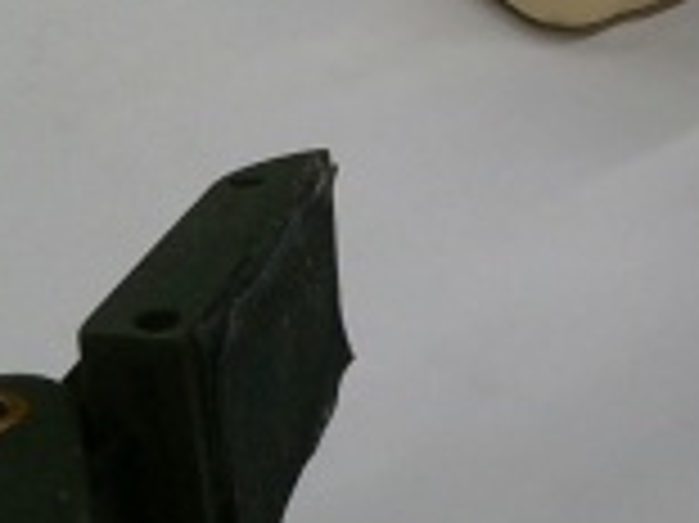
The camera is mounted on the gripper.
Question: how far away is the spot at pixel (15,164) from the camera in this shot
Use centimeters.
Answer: Approximately 26.7 centimeters.

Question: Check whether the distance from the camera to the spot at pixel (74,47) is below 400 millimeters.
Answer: Yep.

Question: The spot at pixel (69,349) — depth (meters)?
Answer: Approximately 0.223 meters.

